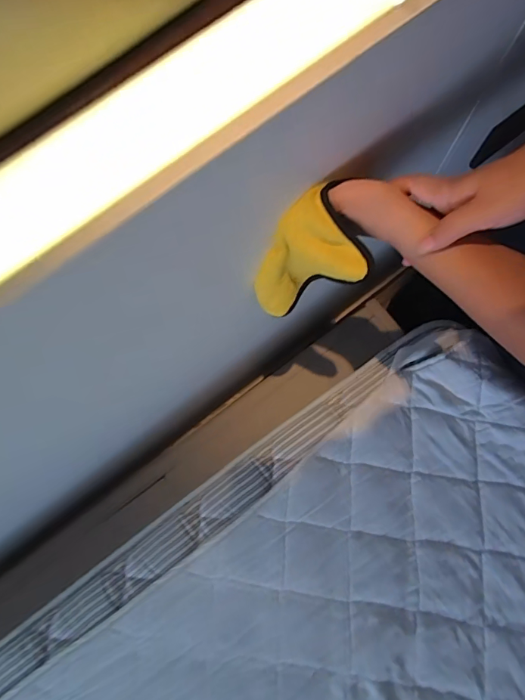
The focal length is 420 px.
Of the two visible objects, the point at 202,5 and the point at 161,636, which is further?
the point at 161,636

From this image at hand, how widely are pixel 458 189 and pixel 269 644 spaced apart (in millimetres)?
645

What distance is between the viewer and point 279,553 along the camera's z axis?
2.086ft

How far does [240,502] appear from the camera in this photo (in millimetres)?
657

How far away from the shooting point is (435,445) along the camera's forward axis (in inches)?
26.02

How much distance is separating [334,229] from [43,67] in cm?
25.6

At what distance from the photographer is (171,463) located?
87.9 cm

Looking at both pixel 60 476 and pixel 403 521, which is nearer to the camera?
pixel 403 521

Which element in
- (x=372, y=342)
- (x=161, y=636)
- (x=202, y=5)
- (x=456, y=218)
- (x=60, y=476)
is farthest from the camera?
(x=372, y=342)

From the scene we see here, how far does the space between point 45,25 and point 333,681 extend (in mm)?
777

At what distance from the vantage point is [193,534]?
25.87 inches

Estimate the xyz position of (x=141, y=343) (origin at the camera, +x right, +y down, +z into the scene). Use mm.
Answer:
(-220, -12, 769)

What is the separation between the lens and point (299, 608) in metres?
0.63

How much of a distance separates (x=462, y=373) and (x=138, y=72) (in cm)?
58.0

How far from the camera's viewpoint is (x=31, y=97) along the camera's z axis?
266mm

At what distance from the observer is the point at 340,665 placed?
0.60 m

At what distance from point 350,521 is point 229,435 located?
323 mm

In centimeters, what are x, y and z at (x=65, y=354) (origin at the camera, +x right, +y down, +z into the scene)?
(-34.7, 0.9, 74.2)

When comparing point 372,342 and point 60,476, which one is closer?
point 60,476

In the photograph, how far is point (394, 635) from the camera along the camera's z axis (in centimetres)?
60.7

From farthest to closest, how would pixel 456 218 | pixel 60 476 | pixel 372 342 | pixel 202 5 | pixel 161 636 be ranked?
pixel 372 342 → pixel 60 476 → pixel 161 636 → pixel 456 218 → pixel 202 5

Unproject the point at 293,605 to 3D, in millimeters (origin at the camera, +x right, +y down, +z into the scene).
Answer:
(46, 382, 629)

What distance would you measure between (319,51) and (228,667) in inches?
29.67
